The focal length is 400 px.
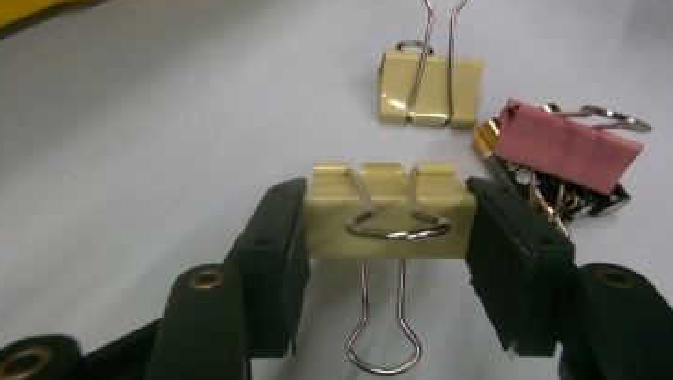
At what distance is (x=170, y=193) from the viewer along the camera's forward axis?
0.138 meters

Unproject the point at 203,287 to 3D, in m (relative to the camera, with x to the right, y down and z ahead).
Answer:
(-0.022, 0.016, 0.066)

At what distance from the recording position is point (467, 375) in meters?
0.117

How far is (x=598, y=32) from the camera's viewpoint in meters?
0.222

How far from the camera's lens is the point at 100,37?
0.172 metres

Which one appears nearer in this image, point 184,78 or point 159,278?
point 159,278

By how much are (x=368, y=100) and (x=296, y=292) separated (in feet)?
0.364

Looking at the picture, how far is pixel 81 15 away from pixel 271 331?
179 mm

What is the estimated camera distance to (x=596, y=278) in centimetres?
6.5

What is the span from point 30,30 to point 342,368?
185mm

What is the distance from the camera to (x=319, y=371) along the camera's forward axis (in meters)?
0.114

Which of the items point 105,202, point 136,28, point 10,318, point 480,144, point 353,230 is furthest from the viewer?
point 136,28

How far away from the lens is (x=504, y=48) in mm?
203

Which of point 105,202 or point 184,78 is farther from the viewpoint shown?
point 184,78

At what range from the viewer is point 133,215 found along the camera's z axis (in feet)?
0.433

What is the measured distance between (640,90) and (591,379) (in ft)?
0.647

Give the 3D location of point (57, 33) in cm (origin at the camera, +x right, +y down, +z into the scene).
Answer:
(-11.8, -6.6, 17.1)
